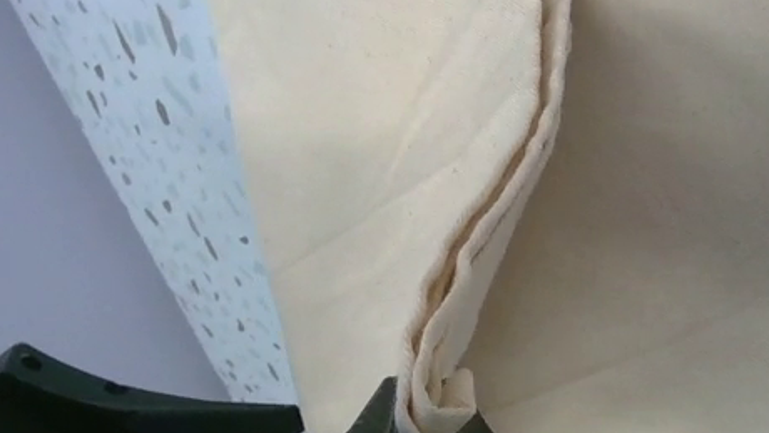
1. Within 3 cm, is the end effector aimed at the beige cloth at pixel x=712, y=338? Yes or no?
no
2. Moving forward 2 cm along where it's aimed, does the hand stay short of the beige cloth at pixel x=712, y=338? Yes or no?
yes
